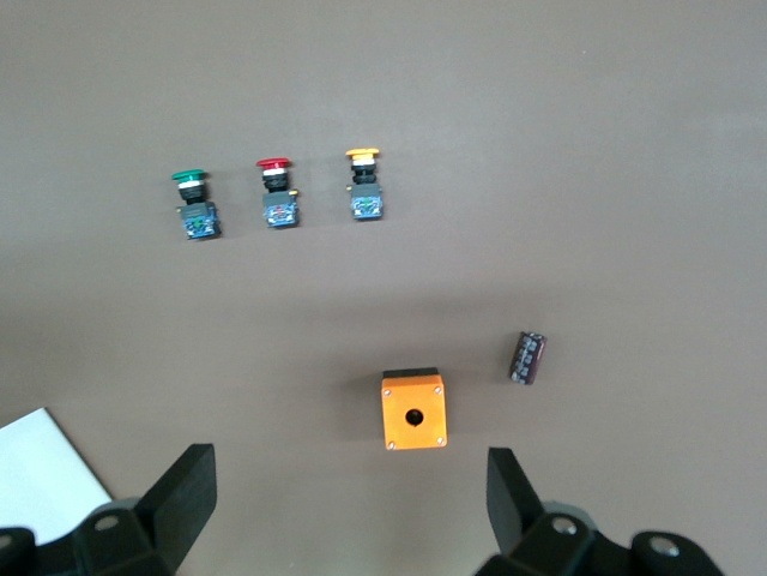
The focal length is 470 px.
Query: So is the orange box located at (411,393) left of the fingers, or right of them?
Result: Right
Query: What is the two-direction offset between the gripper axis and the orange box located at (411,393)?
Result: 4.4 centimetres to the right / 10.4 centimetres down
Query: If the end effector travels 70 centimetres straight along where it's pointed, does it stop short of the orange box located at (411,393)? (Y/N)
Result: N
